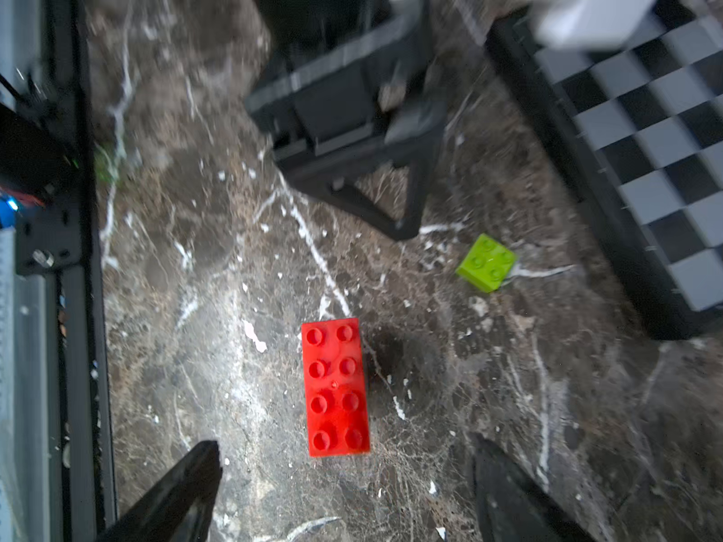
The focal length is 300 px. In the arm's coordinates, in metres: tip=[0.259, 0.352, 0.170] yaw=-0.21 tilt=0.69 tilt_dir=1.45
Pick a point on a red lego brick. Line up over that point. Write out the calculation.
Red lego brick: pixel (335, 385)
Where the gripper would land: (351, 414)
Error right in the image ~ -0.009 m
Error up in the image ~ 0.013 m
Image right, in the arm's axes = (cos(yaw), sin(yaw)) = (cos(-0.21), sin(-0.21)) = (0.978, -0.208)
Image up, in the arm's axes = (-sin(yaw), cos(yaw)) = (0.208, 0.978)
Move = error right * image right + error up * image up = -0.009 * (0.978, -0.208) + 0.013 * (0.208, 0.978) = (-0.006, 0.015) m
Goal = tip + move = (0.259, 0.352) + (-0.006, 0.015) = (0.253, 0.367) m
Distance to move = sqrt((-0.006)**2 + 0.015**2) = 0.016 m
Lined up before moving (within 0.02 m)? 0.016 < 0.02, so yes
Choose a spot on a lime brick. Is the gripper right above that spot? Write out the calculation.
Lime brick: pixel (488, 262)
Where the gripper would land: (351, 414)
Error right in the image ~ 0.105 m
Error up in the image ~ 0.094 m
Image right, in the arm's axes = (cos(yaw), sin(yaw)) = (cos(-0.21), sin(-0.21)) = (0.978, -0.208)
Image up, in the arm's axes = (-sin(yaw), cos(yaw)) = (0.208, 0.978)
Move = error right * image right + error up * image up = 0.105 * (0.978, -0.208) + 0.094 * (0.208, 0.978) = (0.122, 0.070) m
Goal = tip + move = (0.259, 0.352) + (0.122, 0.070) = (0.381, 0.422) m
Distance to move = sqrt(0.122**2 + 0.070**2) = 0.141 m
Lined up (within 0.02 m)? 0.141 >= 0.02, so no
